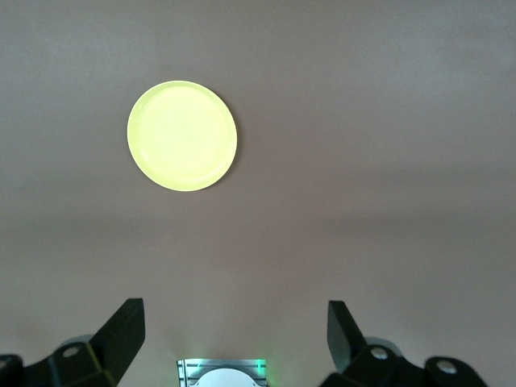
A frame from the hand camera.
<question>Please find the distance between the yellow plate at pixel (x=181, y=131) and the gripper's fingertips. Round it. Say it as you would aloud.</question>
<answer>Forty-three centimetres</answer>
